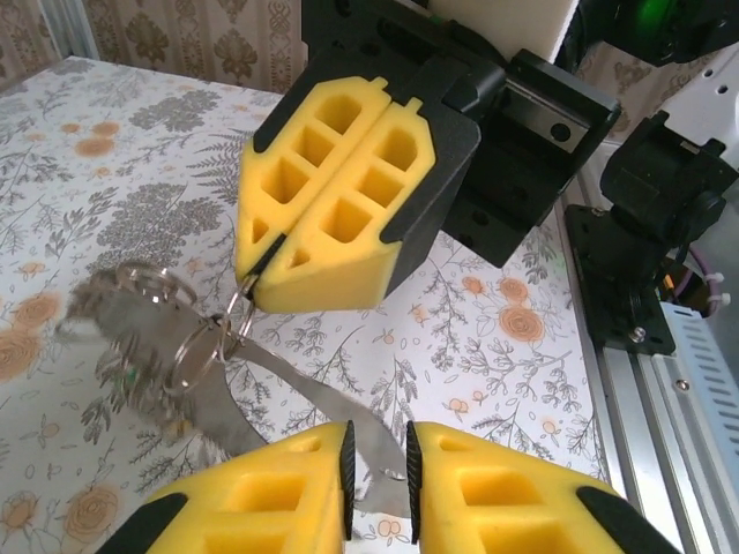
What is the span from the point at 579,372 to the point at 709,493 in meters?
0.112

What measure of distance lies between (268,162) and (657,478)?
342 mm

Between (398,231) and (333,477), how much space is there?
0.062m

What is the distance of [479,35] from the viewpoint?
0.133 metres

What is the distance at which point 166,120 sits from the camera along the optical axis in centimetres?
56.5

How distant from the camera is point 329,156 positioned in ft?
0.385

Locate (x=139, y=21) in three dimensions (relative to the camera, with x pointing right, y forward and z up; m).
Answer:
(-0.355, 0.674, 0.388)

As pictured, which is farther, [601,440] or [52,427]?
[601,440]

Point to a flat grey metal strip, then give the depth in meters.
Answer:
(314,391), 0.322 meters

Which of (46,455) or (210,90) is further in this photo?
(210,90)

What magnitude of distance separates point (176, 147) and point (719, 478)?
0.599 m

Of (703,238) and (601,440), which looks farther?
(703,238)

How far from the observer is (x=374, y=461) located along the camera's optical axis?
294 millimetres

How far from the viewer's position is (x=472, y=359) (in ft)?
1.189

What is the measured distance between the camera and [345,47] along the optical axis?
143 mm

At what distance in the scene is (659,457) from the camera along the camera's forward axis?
0.322 m

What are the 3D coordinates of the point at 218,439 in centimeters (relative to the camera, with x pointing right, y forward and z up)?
(-9.9, 28.7, -10.4)

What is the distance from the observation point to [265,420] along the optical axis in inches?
12.06
